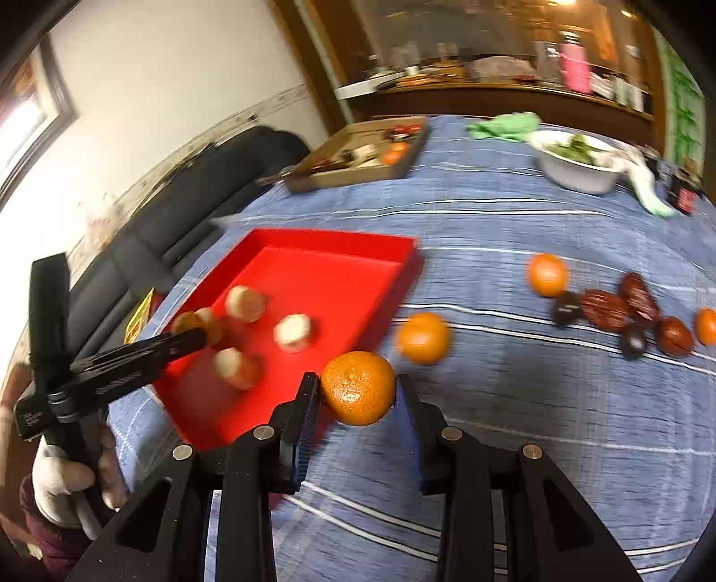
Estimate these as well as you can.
What's the z-distance of the tray at [340, 237] from the camera?
around 26.8 centimetres
Is the spot at [421, 445] farther from the camera than the spot at [236, 197], or is it the other way around?
the spot at [236, 197]
How far off is the spot at [211, 346] from whoever took this picture?
around 26.4 centimetres
I want to know how far the spot at [572, 378] is from the camera.
around 13.4 centimetres
How much distance separates the camera from the spot at [501, 215]?
around 24.9 centimetres
Give the depth of the spot at [326, 237] relative to the camera.
around 27.9 centimetres
